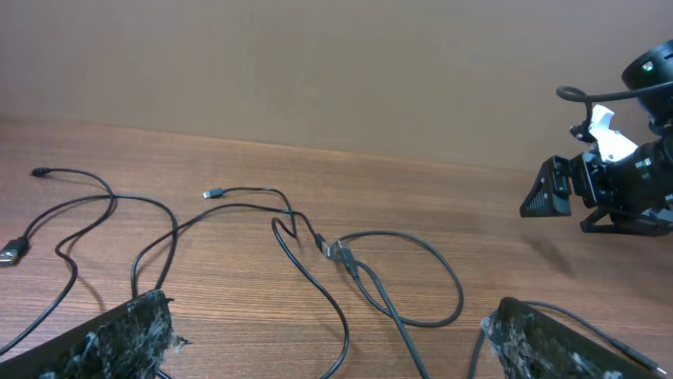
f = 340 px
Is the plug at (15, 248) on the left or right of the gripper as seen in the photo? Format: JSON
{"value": "left"}
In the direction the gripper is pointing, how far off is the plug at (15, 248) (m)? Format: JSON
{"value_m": 0.182}
